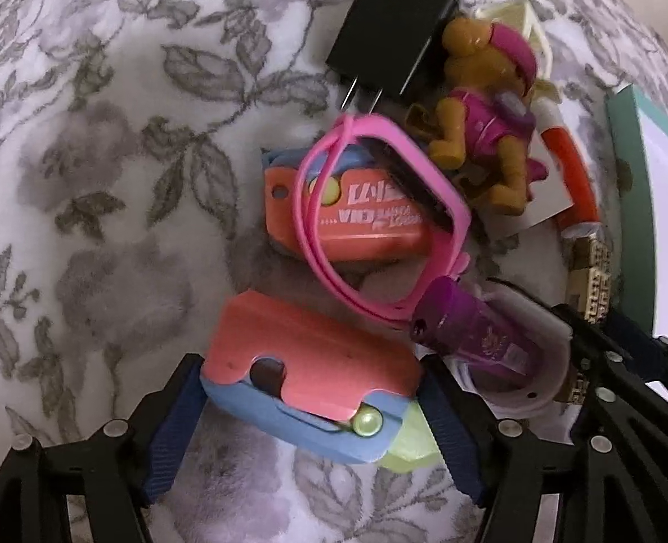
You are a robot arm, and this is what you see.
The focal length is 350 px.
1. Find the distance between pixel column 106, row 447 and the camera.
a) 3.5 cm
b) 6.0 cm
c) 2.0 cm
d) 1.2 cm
b)
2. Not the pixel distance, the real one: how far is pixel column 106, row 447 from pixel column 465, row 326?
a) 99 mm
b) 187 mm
a)
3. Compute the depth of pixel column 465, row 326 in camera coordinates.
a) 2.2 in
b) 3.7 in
b)
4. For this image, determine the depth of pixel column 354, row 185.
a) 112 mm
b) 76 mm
a)
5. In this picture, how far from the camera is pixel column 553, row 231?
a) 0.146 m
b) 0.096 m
a)
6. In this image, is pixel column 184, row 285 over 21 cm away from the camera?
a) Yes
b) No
b)
